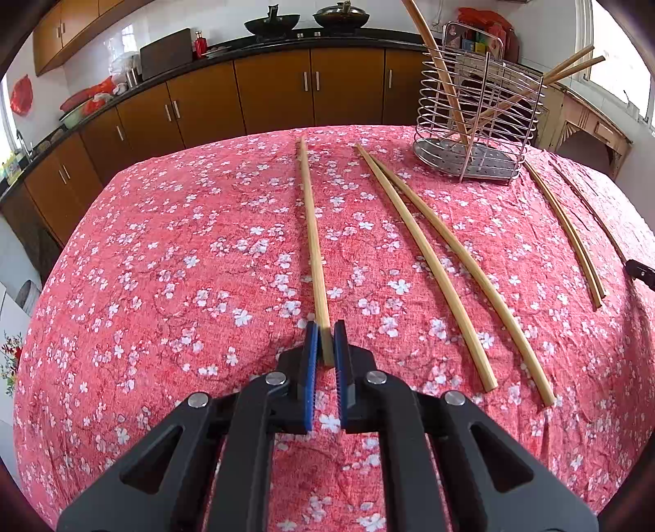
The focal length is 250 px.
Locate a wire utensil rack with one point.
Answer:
(479, 123)

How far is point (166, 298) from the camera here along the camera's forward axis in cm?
14.4

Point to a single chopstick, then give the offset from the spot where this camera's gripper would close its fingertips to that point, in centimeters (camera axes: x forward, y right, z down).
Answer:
[313, 237], offset (3.7, -0.9, -5.3)

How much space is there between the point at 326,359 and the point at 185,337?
0.08 m

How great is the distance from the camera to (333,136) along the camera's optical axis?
28.3cm

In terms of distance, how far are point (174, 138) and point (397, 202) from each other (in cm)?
144.6

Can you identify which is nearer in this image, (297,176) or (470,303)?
(470,303)

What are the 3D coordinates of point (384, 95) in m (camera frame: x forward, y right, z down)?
(1.088, 0.303, -0.899)

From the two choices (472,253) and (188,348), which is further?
(472,253)

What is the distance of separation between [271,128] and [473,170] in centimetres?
123.9

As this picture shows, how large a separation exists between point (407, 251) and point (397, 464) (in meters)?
0.14

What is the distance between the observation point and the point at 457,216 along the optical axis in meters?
0.18

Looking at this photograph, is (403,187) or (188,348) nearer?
(188,348)

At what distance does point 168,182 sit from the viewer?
0.24m

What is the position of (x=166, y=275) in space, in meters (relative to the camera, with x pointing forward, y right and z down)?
(0.155, -0.115, 0.007)

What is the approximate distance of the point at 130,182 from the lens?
25.1 centimetres

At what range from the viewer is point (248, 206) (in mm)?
199

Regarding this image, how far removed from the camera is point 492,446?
45mm

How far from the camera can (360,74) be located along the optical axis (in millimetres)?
989
